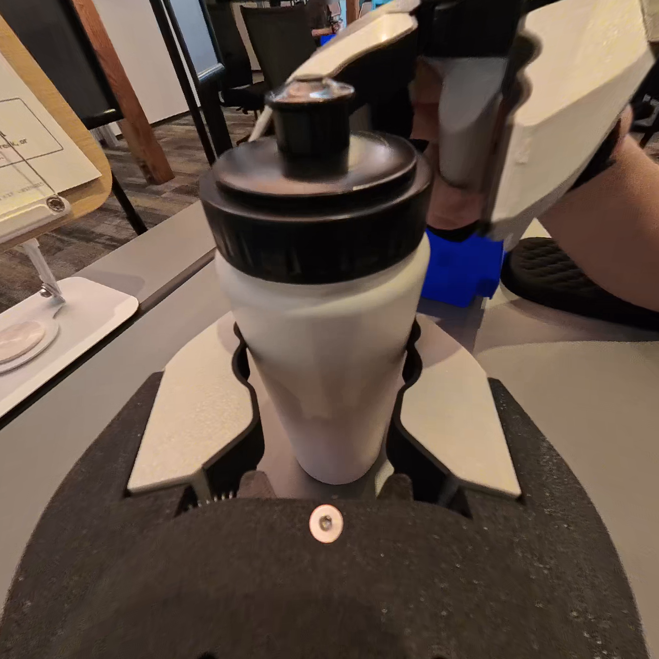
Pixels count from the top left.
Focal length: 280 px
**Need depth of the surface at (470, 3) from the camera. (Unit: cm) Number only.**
10.4

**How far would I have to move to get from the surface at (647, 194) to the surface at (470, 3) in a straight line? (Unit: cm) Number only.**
19.8

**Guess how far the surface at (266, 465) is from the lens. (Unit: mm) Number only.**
219

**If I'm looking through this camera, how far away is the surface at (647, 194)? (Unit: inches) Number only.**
7.7

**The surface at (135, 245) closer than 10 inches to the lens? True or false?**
False.

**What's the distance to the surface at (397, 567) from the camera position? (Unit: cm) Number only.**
4.5

